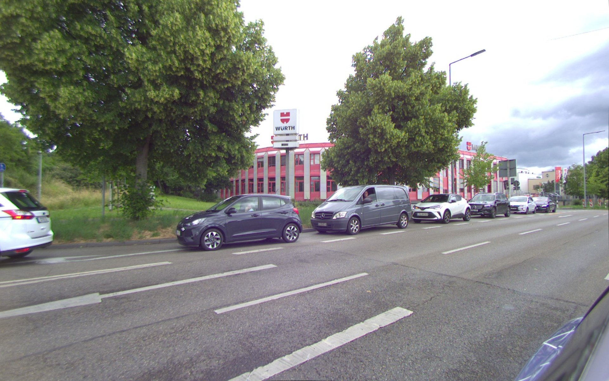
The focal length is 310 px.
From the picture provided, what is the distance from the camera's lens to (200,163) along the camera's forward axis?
12.4 metres

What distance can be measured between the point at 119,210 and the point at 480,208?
19959mm

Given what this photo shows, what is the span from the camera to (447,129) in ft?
55.4

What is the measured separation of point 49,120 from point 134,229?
4482 mm

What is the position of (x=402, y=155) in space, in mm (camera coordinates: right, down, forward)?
(5672, -1669, 17528)

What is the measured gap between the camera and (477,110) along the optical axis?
18.6 m

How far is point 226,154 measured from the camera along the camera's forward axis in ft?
39.6

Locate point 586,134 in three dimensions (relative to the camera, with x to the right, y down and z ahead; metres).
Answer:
(43.91, -7.76, 48.34)

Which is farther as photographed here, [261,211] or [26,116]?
[26,116]

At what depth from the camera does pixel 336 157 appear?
19117 mm

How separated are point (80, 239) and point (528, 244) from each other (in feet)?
43.9

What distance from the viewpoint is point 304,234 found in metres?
11.9

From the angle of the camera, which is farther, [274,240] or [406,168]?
[406,168]

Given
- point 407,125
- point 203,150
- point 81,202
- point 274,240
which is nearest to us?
point 274,240

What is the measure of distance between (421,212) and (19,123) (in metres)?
16.8

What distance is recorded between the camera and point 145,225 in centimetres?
1130

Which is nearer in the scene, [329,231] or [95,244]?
[95,244]

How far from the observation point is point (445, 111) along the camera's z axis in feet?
54.2

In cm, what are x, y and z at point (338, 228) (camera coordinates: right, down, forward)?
(137, 144, 1128)

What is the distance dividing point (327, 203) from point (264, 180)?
31.9 metres

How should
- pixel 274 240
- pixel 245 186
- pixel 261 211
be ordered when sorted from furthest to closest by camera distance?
1. pixel 245 186
2. pixel 274 240
3. pixel 261 211

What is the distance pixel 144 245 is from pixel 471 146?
167 ft

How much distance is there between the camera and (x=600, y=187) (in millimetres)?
50692
